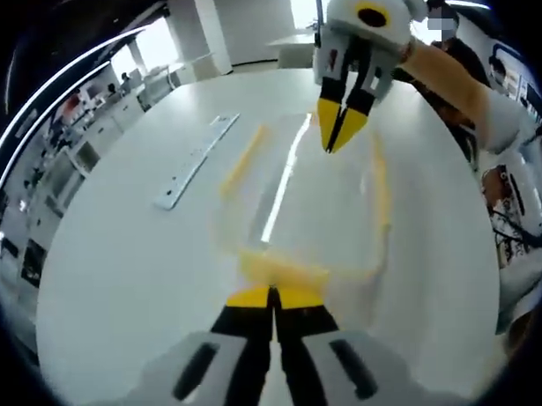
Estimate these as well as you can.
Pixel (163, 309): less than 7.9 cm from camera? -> No
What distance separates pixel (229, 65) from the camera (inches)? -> Around 141.0 in
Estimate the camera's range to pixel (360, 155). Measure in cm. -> Around 26.8 cm
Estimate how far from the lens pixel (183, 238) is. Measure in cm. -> Around 22.9 cm
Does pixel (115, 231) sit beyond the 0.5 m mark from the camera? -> No
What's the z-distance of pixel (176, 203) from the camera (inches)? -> Around 10.7 in
